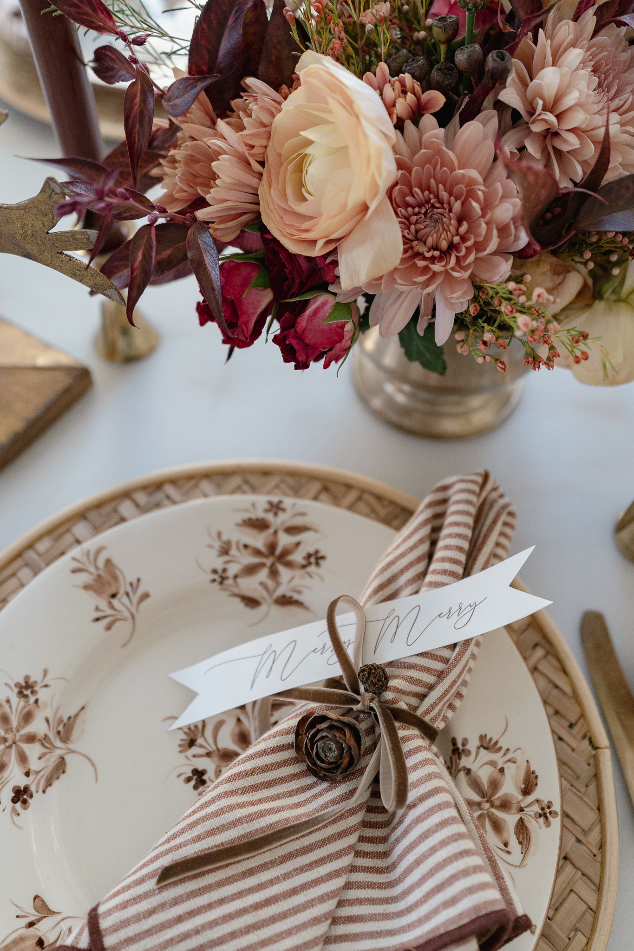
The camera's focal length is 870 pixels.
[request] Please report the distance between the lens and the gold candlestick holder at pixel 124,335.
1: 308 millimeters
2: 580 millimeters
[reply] 2
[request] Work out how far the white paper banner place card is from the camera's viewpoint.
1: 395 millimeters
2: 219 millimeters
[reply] 1
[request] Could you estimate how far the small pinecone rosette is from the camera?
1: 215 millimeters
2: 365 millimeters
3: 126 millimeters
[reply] 2
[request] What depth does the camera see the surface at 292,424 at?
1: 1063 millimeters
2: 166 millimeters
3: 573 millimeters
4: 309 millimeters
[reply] 3
